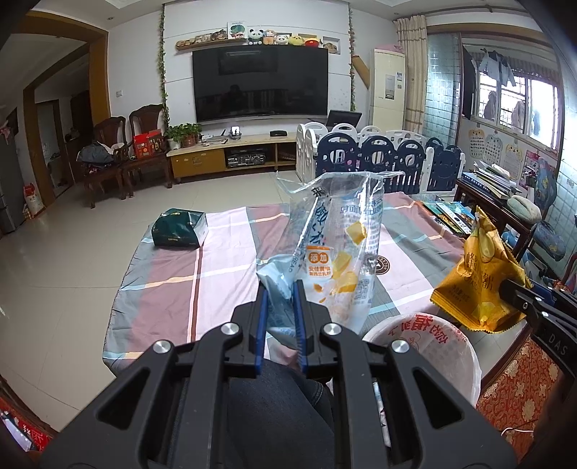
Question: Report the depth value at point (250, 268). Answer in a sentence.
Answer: The camera's distance to point (250, 268) comes out to 53 centimetres.

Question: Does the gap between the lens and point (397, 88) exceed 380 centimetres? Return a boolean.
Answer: false

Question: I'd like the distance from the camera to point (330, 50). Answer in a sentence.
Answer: As far as I can tell, point (330, 50) is 212 centimetres from the camera.

